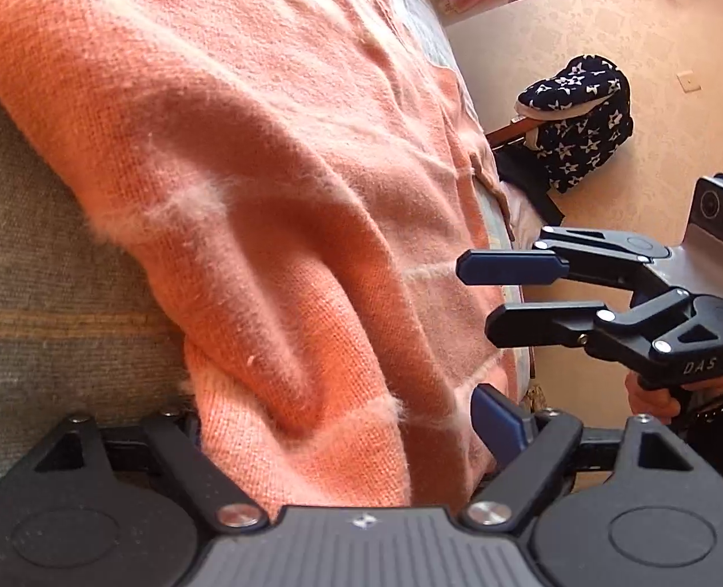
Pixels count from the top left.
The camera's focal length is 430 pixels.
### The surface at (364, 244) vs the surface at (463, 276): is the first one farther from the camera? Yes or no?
no

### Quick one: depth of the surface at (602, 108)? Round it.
Measured from the camera, the surface at (602, 108) is 105 cm away.

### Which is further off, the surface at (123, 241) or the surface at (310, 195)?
For the surface at (123, 241) versus the surface at (310, 195), the deeper object is the surface at (310, 195).

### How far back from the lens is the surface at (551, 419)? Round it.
From where the picture was taken, the surface at (551, 419) is about 10 cm away.

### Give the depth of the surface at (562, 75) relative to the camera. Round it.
The camera sees the surface at (562, 75) at a depth of 110 cm.

